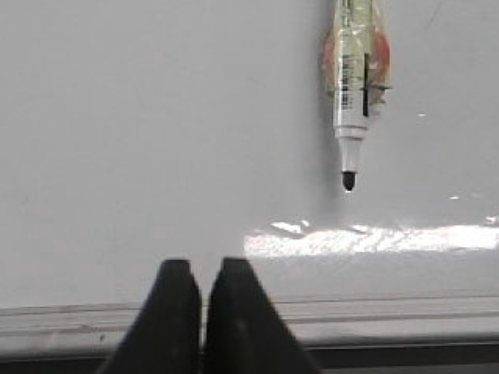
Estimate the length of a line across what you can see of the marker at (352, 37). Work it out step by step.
Physical size ≈ 2.6 cm
Edge pixels: (327, 37), (385, 37)
Size in pixels = 385 - 327 = 58 px
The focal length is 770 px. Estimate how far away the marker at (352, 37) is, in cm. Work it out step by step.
Depth = focal length × physical size / size in pixels = 770 × 2.6 / 58 = 34.5 cm
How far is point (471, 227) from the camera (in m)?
0.336
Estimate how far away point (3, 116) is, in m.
0.347
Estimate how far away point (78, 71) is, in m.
0.353
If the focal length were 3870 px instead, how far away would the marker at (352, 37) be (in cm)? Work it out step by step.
Depth = focal length × physical size / size in pixels = 3870 × 2.6 / 58 = 173.5 cm
